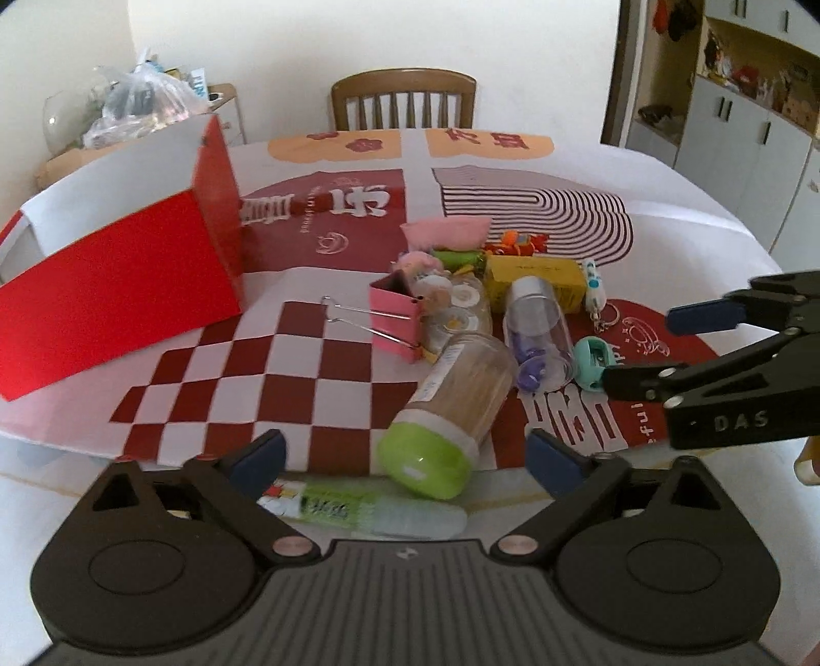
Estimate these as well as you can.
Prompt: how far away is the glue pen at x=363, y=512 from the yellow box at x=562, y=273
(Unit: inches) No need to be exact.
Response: 8 inches or so.

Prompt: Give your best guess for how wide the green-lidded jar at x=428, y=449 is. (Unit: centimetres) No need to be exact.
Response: Roughly 4 centimetres.

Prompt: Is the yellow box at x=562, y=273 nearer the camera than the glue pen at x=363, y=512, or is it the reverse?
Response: The glue pen is nearer the lens.

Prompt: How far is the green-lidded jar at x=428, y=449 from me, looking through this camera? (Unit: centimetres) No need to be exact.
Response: Estimated at 16 centimetres.

